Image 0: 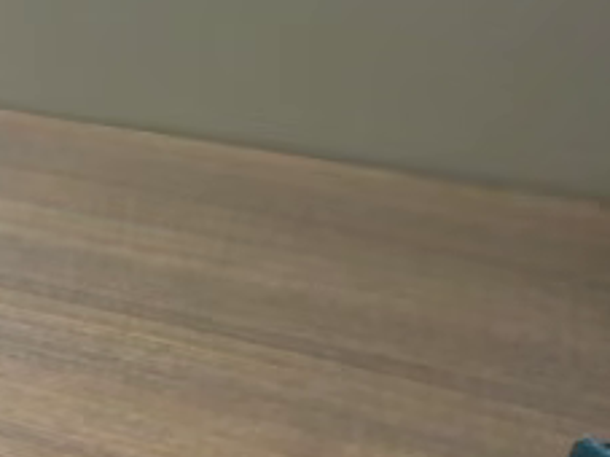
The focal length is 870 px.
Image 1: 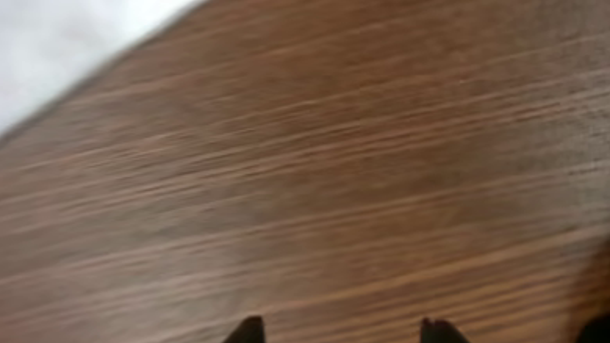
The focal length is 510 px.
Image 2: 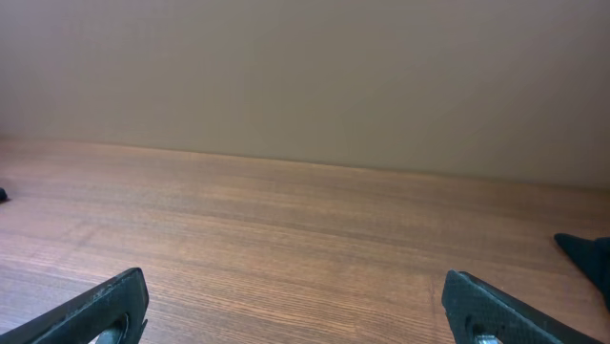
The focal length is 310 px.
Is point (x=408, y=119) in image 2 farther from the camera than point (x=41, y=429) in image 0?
Yep
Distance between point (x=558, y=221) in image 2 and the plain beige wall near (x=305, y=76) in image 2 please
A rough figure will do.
0.46 meters
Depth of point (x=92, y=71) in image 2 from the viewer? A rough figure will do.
0.65 meters
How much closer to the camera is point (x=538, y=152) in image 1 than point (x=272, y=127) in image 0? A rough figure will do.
0.49 meters
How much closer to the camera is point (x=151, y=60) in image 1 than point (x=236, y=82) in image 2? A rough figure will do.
0.46 meters
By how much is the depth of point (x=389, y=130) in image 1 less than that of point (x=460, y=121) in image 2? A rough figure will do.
0.40 meters
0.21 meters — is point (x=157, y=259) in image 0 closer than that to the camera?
Nope
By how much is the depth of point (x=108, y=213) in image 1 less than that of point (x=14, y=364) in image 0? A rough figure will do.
0.24 meters
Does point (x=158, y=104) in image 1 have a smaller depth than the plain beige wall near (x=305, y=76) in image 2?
Yep
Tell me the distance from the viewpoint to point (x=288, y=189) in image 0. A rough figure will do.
0.58 meters
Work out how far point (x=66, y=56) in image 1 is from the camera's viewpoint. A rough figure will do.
0.13 meters
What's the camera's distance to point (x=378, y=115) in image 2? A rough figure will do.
0.57 meters
